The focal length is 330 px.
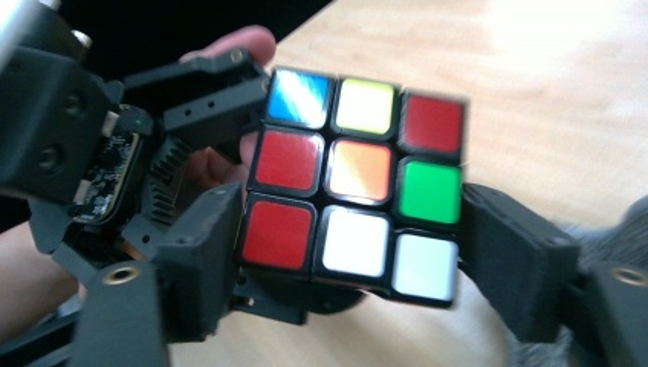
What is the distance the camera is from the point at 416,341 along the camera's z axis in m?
0.179

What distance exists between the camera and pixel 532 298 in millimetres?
68

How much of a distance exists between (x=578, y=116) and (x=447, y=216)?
21.9 centimetres

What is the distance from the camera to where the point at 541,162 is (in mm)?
220

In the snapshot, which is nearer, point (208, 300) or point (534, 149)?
point (208, 300)

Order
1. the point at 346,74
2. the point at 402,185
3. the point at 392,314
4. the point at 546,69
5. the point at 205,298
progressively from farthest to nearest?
the point at 346,74 > the point at 546,69 > the point at 392,314 > the point at 402,185 > the point at 205,298

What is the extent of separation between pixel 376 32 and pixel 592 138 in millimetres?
279

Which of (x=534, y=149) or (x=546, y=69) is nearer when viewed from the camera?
(x=534, y=149)

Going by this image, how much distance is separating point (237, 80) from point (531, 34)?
0.304 m

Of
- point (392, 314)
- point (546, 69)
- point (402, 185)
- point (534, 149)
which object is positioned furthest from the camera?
point (546, 69)

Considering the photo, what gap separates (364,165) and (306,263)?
0.034 metres

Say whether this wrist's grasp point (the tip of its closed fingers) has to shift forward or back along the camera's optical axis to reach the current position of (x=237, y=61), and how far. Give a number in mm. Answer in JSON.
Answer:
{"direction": "forward", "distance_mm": 21}

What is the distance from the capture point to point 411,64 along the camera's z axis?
34.6cm

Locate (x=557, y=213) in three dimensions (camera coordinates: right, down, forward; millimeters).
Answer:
(139, 18, 195)

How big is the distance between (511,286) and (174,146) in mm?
122

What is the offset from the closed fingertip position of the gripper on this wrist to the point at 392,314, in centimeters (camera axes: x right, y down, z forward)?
(3.1, 7.0, 8.1)

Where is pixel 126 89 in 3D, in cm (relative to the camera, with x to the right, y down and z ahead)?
(-7.8, -3.7, 13.2)

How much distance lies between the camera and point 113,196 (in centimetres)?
11.5

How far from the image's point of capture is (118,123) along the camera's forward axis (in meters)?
0.127

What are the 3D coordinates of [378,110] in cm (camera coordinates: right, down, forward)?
(1.8, -2.3, 10.6)

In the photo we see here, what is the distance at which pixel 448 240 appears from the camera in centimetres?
8.1

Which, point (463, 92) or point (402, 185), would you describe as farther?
point (463, 92)

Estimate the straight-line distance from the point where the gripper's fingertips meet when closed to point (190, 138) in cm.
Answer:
7.0

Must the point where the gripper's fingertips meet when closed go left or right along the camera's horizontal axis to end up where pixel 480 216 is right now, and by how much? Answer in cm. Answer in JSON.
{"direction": "right", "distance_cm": 3.1}

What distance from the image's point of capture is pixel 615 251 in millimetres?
159

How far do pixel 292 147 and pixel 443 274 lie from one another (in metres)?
0.057

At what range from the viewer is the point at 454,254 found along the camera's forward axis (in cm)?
8.1
